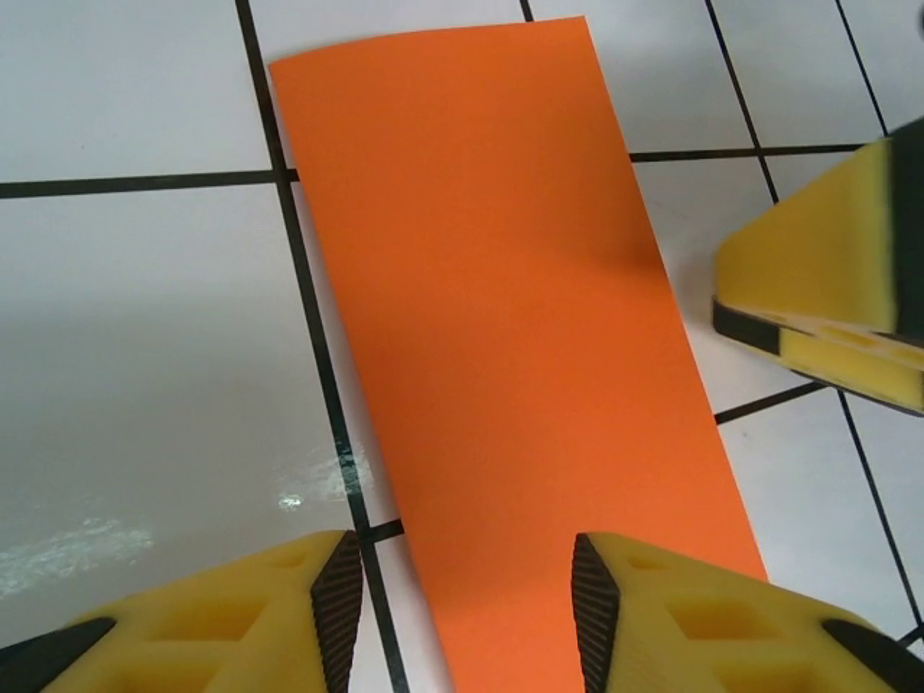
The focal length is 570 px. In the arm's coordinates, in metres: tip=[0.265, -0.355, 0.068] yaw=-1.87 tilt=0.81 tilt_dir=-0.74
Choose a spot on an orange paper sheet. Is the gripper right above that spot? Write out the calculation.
Orange paper sheet: pixel (506, 331)
Where the gripper would land: (369, 536)
Gap right in the image ≈ 0.038 m
Gap up in the image ≈ 0.058 m
Image right, in the arm's axes = (cos(yaw), sin(yaw)) = (cos(-1.87), sin(-1.87)) = (-0.295, -0.956)
Image up, in the arm's axes = (-sin(yaw), cos(yaw)) = (0.956, -0.295)
Move = gap right × image right + gap up × image up = 0.038 × (-0.295, -0.956) + 0.058 × (0.956, -0.295) = (0.044, -0.053) m
New position = tip + move = (0.265, -0.355) + (0.044, -0.053) = (0.309, -0.408) m
Length of the move = √(0.044² + (-0.053)²) = 0.069 m
Lined up (within 0.02 m)? 0.069 ≥ 0.02, so no
